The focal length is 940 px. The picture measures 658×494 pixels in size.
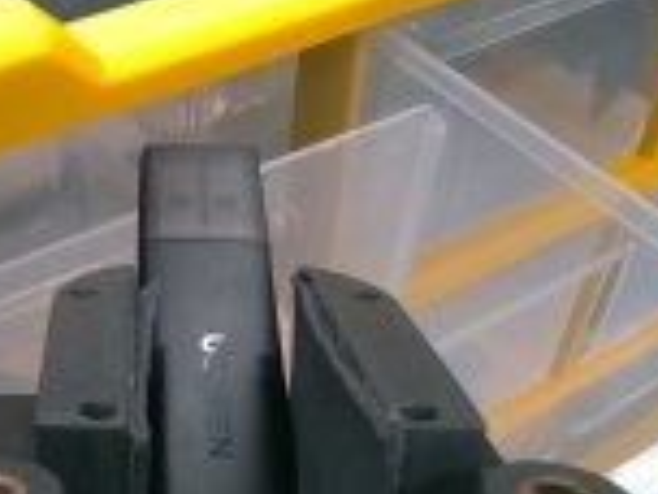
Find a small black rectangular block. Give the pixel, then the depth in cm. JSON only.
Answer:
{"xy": [209, 426], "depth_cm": 9.6}

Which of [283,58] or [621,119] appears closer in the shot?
[283,58]

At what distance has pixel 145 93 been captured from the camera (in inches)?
5.69

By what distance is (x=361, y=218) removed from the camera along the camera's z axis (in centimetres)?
17.2

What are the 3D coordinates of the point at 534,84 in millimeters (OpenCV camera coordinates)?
(46, -38, 240)

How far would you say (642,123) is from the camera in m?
0.29

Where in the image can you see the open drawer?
[543, 296]

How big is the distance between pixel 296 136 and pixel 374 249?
0.088ft

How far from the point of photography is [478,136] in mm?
165

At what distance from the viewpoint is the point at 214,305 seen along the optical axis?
0.11 metres

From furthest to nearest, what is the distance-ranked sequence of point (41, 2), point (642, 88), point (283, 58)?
point (642, 88) > point (283, 58) > point (41, 2)

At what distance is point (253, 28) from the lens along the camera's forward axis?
15.4 centimetres

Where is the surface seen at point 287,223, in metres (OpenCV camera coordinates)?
(-0.008, -0.004, 0.161)

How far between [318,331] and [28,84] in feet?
0.20

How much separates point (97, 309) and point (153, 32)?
6.8 cm

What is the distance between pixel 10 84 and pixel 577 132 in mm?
179

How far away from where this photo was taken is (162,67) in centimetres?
14.5

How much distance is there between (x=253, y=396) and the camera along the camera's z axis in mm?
100

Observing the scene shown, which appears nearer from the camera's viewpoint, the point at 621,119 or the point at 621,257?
the point at 621,257
